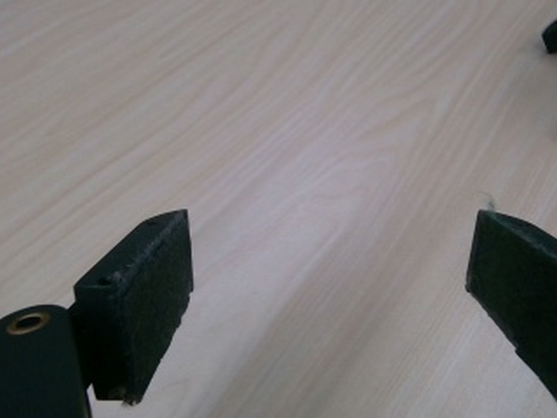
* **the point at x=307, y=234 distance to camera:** 218 mm
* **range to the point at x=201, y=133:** 258 mm
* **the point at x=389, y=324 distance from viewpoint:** 191 mm
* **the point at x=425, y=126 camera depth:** 256 mm
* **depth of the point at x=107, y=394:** 70 mm
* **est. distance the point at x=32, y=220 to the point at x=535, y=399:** 285 mm
